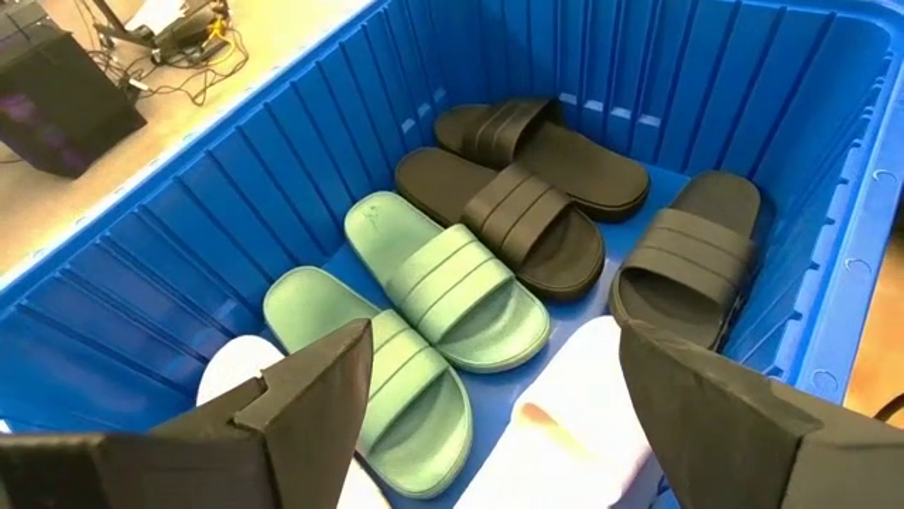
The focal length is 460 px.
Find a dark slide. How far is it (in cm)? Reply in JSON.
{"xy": [541, 235], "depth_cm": 44.1}
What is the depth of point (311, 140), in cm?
43.8
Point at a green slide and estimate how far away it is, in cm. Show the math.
Position in the image: (459, 297)
Opposite edges: (407, 317), (481, 243)
Apparent span = √((481 - 407)² + (317 - 243)²) = 105 px
True span ≈ 9.4 cm
Distance from the camera = focal length × true span / apparent span = 460 × 9.4 / 105 = 41.2 cm
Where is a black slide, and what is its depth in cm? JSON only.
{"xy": [680, 282], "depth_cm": 36.4}
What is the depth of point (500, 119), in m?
0.519
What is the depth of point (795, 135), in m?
0.394
